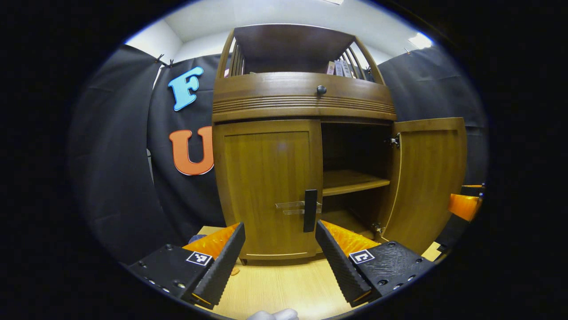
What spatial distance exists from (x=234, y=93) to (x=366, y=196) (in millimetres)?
631

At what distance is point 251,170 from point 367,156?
17.85 inches

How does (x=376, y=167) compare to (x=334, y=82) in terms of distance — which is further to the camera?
(x=376, y=167)

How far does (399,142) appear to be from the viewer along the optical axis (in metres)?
0.308

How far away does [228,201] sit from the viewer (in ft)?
1.087

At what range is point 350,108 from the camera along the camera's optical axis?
0.314 meters

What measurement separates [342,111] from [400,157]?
9.17 inches

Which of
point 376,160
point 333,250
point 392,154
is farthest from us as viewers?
point 376,160

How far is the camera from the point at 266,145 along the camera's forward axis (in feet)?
1.036

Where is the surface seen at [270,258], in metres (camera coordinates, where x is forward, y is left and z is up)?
(0.375, 0.040, -0.374)

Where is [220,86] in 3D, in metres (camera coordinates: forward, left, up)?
(0.291, 0.158, 0.220)

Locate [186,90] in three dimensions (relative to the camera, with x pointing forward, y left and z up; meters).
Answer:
(0.603, 0.573, 0.484)

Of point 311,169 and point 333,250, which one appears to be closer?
point 333,250

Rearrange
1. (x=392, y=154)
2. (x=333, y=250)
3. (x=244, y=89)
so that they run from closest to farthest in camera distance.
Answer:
(x=333, y=250) → (x=244, y=89) → (x=392, y=154)

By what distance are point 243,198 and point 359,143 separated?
0.527m

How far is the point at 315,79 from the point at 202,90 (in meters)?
0.680

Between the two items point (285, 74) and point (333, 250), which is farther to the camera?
point (285, 74)

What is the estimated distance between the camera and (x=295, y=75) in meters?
0.304

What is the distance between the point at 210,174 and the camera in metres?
0.675

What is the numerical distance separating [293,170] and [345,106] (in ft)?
0.746

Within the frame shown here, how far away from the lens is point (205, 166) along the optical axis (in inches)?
26.32

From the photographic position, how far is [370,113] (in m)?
0.314

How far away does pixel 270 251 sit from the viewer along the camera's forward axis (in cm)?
37.2
